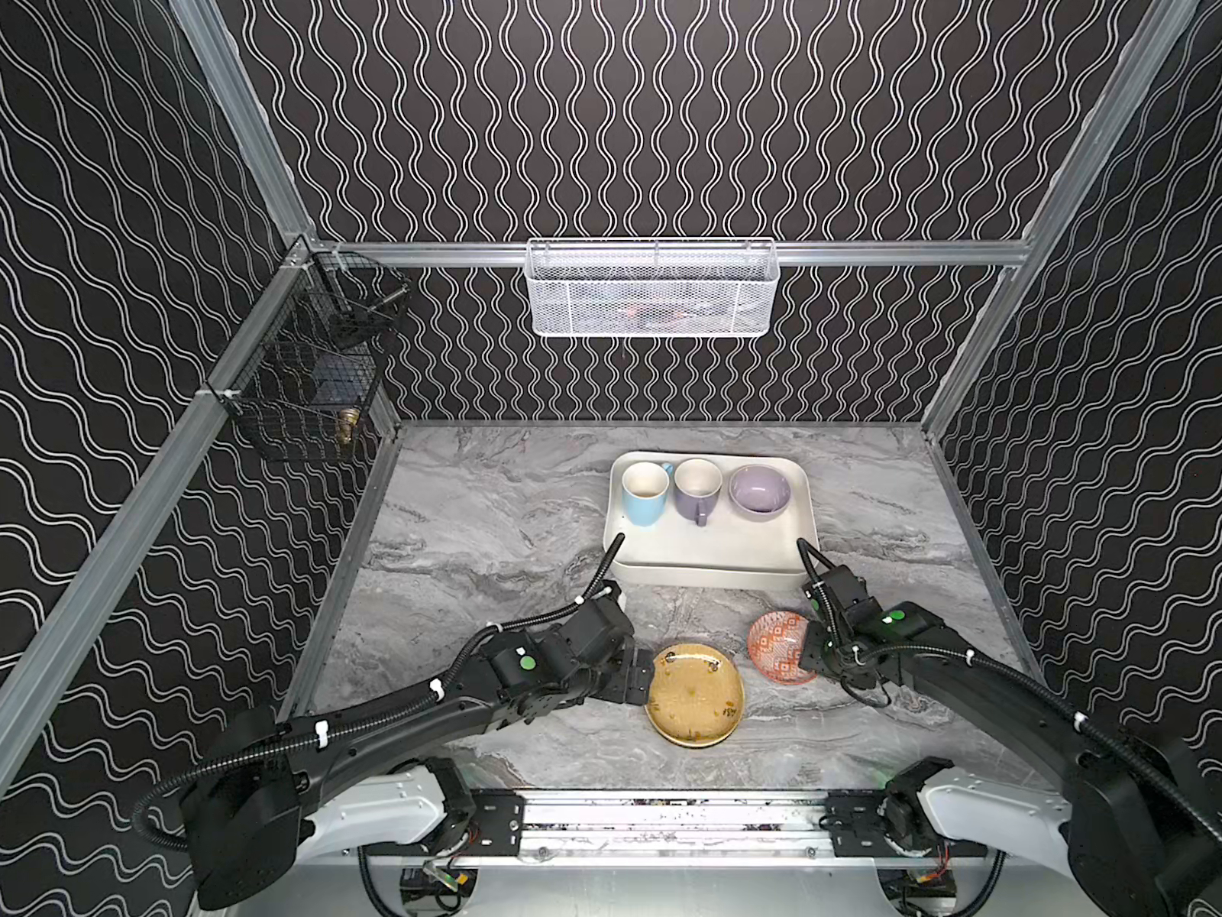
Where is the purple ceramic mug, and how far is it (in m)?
(698, 480), 1.084 m
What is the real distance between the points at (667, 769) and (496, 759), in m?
0.244
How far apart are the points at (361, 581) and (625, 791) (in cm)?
56.7
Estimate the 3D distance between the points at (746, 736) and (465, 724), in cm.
47.7
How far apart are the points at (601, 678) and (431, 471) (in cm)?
64.7
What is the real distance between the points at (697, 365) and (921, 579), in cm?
57.6
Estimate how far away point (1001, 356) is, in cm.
105.0
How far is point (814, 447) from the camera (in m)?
1.191
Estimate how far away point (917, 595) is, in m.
0.987
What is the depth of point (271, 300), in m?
0.838
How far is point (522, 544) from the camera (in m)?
1.042
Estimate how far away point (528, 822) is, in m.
0.771
